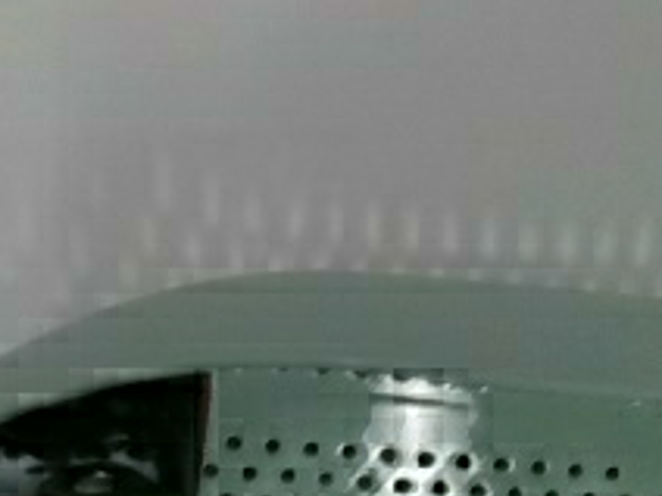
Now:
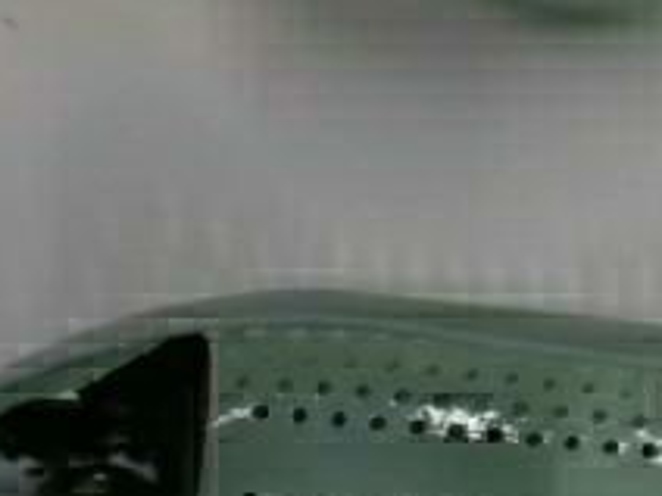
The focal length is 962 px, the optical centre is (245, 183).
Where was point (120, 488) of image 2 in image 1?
on the gripper
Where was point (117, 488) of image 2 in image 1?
on the gripper
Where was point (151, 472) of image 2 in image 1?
on the gripper
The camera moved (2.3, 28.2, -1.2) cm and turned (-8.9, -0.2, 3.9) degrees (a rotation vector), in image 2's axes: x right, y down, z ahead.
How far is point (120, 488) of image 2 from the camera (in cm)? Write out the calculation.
Same point in image 1: it moves with the camera, so can't triangulate
Estimated depth ≈ 9.8 cm
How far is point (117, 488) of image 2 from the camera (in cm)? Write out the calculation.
Same point in image 1: it moves with the camera, so can't triangulate
Estimated depth ≈ 9.8 cm
